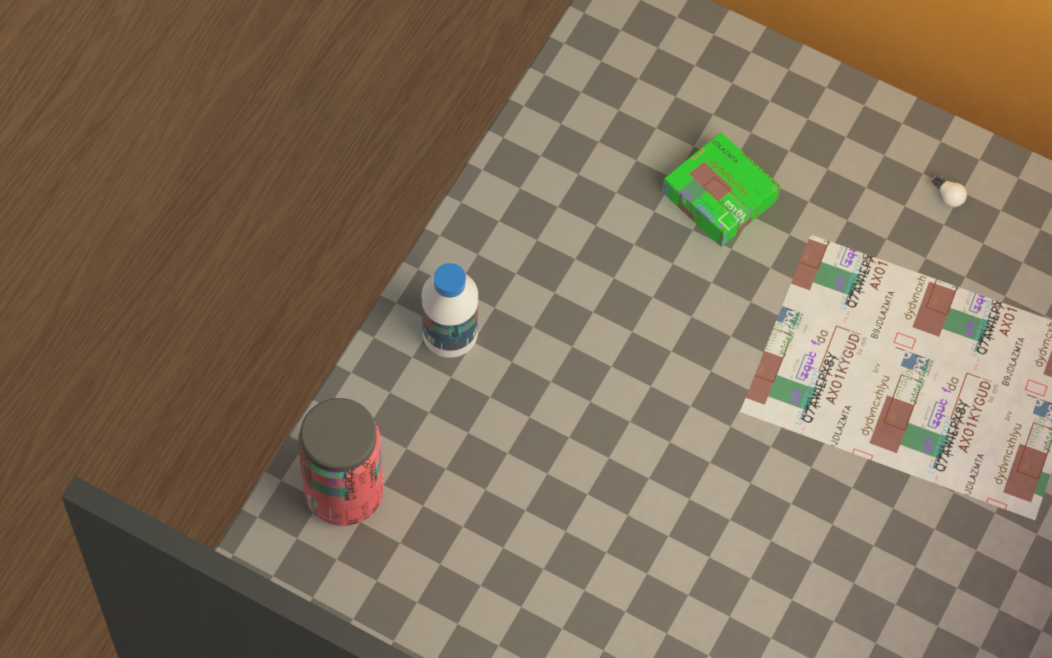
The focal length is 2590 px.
1. Work out how far the bulb located at (950, 191) is from the camera's viewpoint. [cm] Answer in a sentence.
The depth is 259 centimeters.
2. Work out how far the bottle located at (449, 312) is from the camera's viewpoint. [cm] Answer in a sentence.
The depth is 244 centimeters.
3. Work out how far point (719, 194) is from the camera's viewpoint. [cm] Answer in a sentence.
The depth is 257 centimeters.
4. Work out how far the box located at (721, 189) is from the camera's viewpoint. [cm] Answer in a sentence.
The depth is 257 centimeters.
